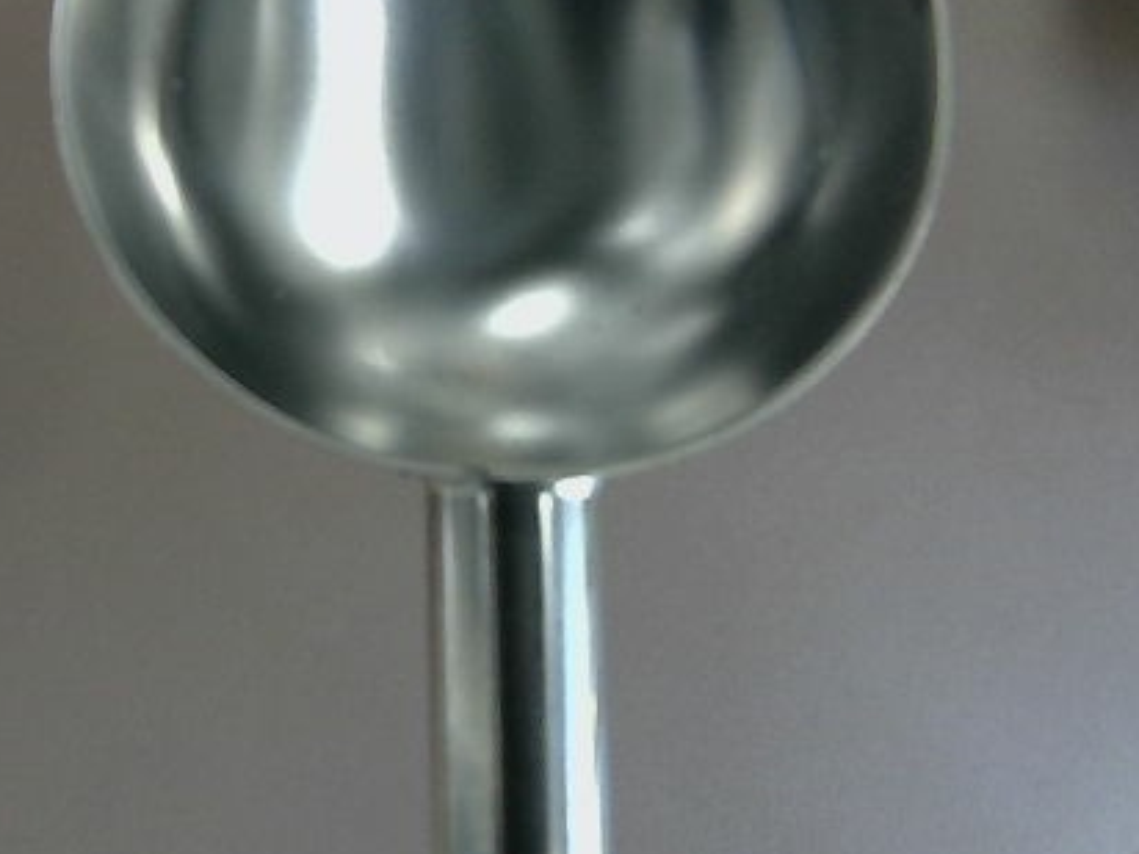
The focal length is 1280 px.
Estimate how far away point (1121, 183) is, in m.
0.376
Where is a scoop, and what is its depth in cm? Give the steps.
Location: (499, 89)
Edges: (120, 276), (897, 276)
Apparent size = 897 - 120 = 777 px
Actual size: about 8.0 cm
Depth = focal length * actual size / apparent size = 1280 * 8.0 / 777 = 13.2 cm
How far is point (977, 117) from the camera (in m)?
0.369
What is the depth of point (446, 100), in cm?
13.2
